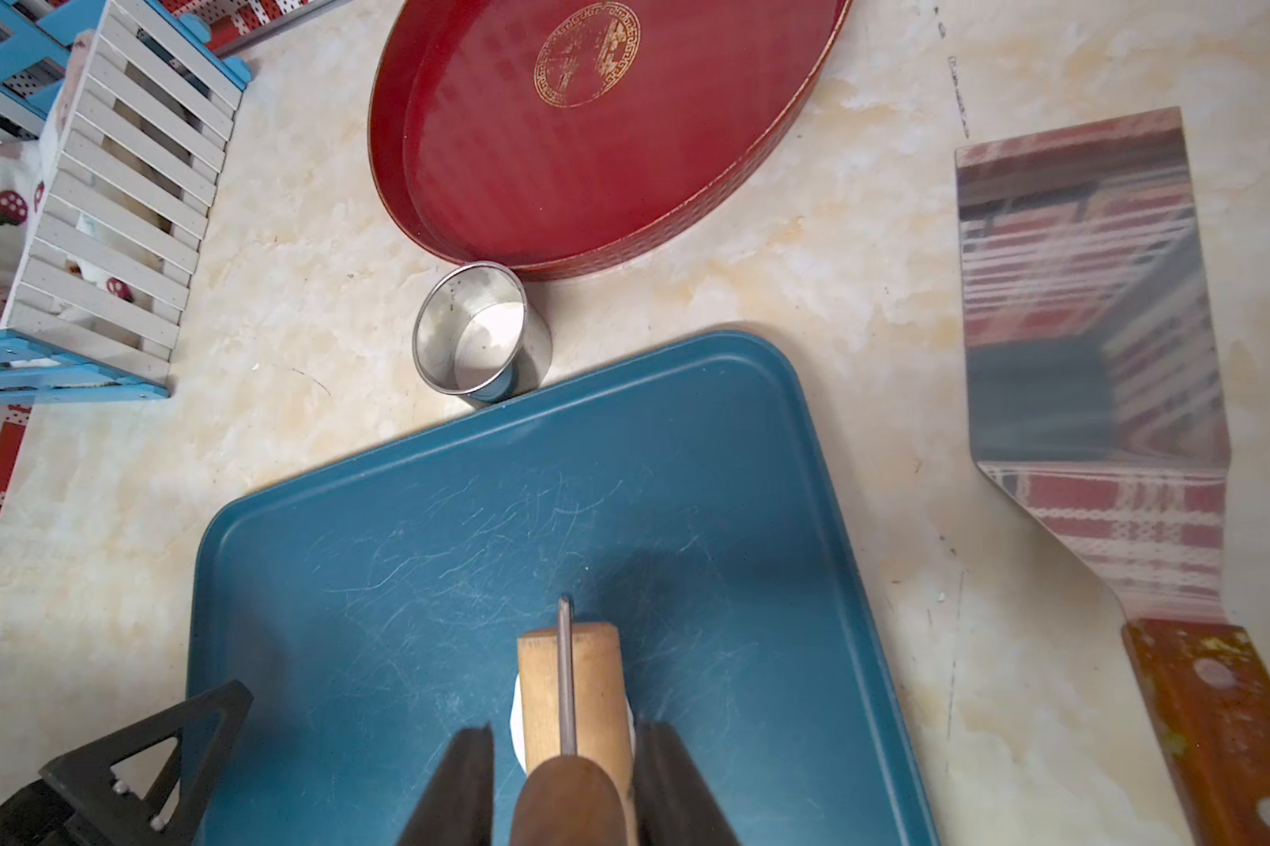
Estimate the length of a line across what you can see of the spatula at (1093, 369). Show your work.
Real span ≈ 23.9 cm
Opposite edges: (1045, 132), (1183, 806)
Span in pixels = sqrt((1183 - 1045)^2 + (806 - 132)^2) = 688 px
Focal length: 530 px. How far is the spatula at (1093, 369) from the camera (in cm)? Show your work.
Distance = focal length * real span / span in pixels = 530 * 23.9 / 688 = 18.4 cm
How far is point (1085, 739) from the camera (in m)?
0.179
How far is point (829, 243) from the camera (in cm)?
25.2
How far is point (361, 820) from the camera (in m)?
0.274
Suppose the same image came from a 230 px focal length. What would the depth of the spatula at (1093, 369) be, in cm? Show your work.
Distance = focal length * real span / span in pixels = 230 * 23.9 / 688 = 8.0 cm
